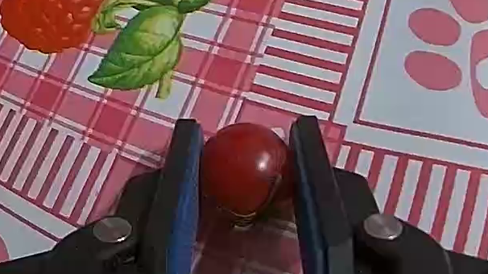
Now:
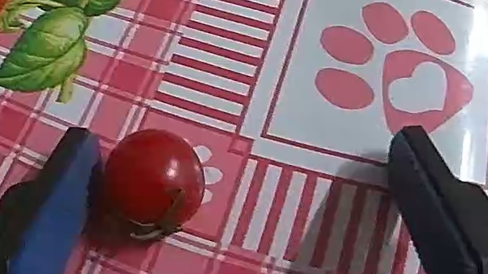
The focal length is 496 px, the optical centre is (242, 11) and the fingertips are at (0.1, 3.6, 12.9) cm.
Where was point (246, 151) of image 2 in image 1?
[339, 138]
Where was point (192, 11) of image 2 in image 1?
[282, 2]
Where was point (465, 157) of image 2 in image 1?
out of view
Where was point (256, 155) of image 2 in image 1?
[349, 141]
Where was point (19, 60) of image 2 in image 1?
[117, 59]
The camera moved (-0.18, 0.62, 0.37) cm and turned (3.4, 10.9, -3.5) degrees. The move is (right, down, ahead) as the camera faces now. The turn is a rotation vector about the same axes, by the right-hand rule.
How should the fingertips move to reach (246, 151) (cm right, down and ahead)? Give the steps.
In image 1: (339, 138)
Lens distortion: small
Without the rotation = (339, 138) rotated by (-3.4, -10.9, 3.5) degrees = (236, 170)
Shift in y = 170 - 151 = 19 px
Pixels from centre = 170 - 11 = 159 px
Depth = (focal length · move down - pixels from centre · move ahead) / shift = (496 · 0.62 - 159 · 0.37) / 19 = (307.52 - 58.83) / 19 = 248.69 / 19 = 13.1 cm
Right of the camera = (x - centre x) · depth / focal length = (246 - 242) · 13.1 / 496 = 0.1 cm
Down from the camera = (y - centre y) · depth / focal length = (151 - 11) · 13.1 / 496 = 3.7 cm
From the fingertips = (right, down, depth) - fingertips = (0.1, 3.7, 13.1) - (0.1, 3.6, 12.9) = (0.0, 0.1, 0.2) cm
Would closing now pinch that exact spot? yes
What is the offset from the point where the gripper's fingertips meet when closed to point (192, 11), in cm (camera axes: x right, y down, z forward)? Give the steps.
In image 1: (282, 2)
Lens distortion: small
Without the rotation = (282, 2) rotated by (-3.4, -10.9, 3.5) degrees = (187, 31)
Shift in y = 31 - 11 = 20 px
Pixels from centre = 31 - 11 = 20 px
Depth = (focal length · move down - pixels from centre · move ahead) / shift = (496 · 0.62 - 20 · 0.37) / 20 = (307.52 - 7.4) / 20 = 300.12 / 20 = 15.0 cm
Right of the camera = (x - centre x) · depth / focal length = (192 - 242) · 15.0 / 496 = -1.5 cm
Down from the camera = (y - centre y) · depth / focal length = (11 - 11) · 15.0 / 496 = 0.0 cm
From the fingertips = (right, down, depth) - fingertips = (-1.5, 0.0, 15.0) - (0.1, 3.6, 12.9) = (-1.6, -3.6, 2.1) cm
Would closing now pinch that exact spot? no
